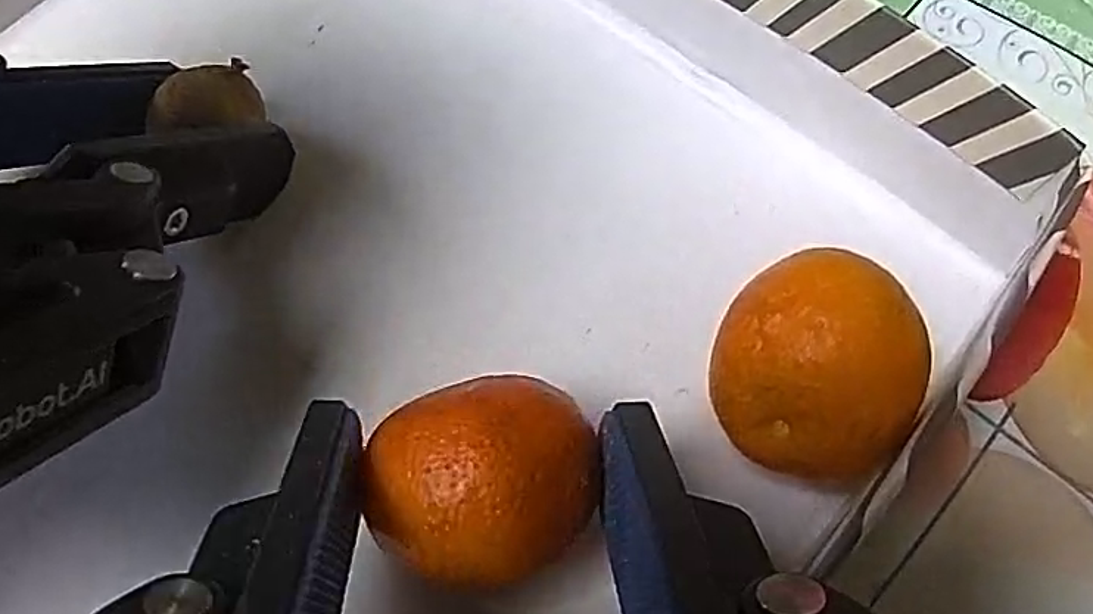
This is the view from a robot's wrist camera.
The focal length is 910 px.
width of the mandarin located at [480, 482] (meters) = 0.029
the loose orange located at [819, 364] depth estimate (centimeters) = 11.4
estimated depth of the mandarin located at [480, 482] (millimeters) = 105
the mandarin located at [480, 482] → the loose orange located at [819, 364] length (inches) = 1.9
